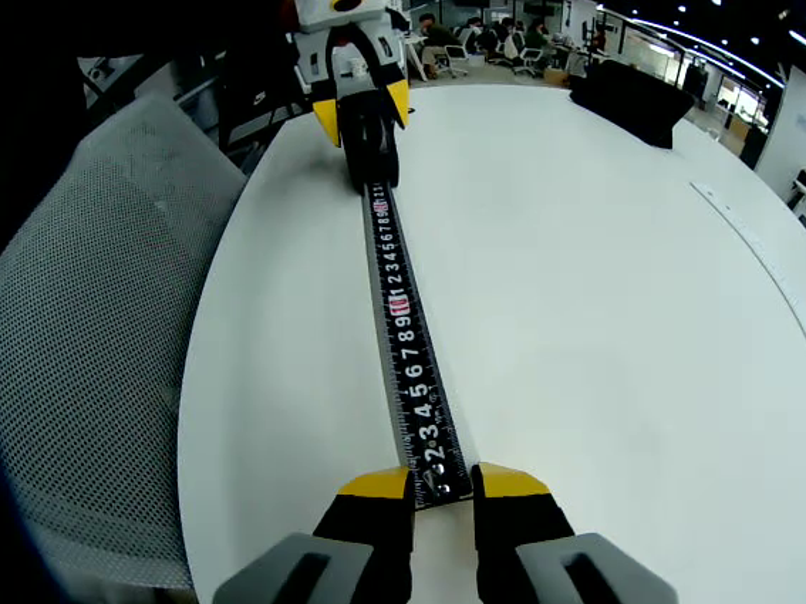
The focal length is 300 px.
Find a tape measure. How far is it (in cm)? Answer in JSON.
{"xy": [418, 407], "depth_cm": 13.1}
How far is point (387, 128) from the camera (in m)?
0.210
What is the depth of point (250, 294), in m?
0.191
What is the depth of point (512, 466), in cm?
12.6
